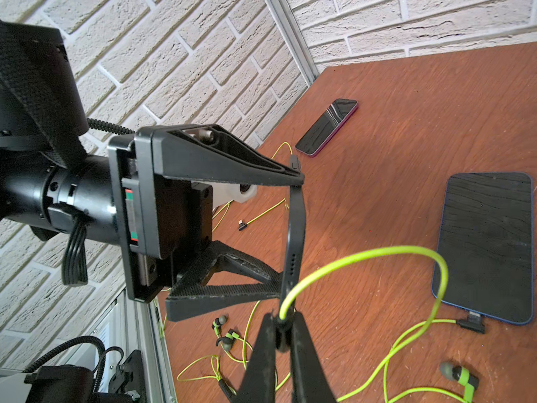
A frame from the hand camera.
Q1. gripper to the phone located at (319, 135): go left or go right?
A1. That's right.

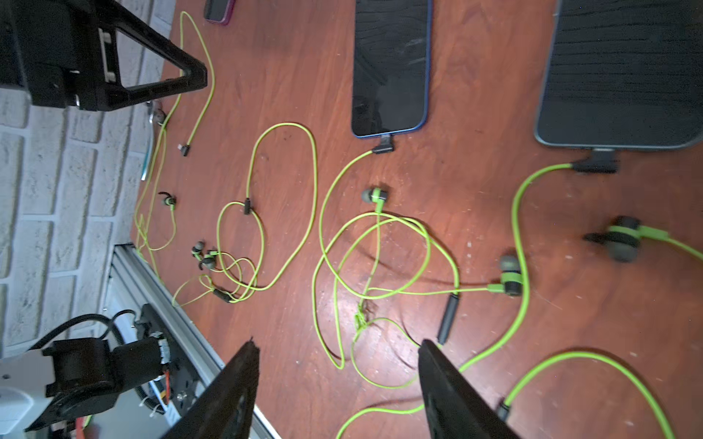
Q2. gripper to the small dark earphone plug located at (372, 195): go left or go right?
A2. That's right.

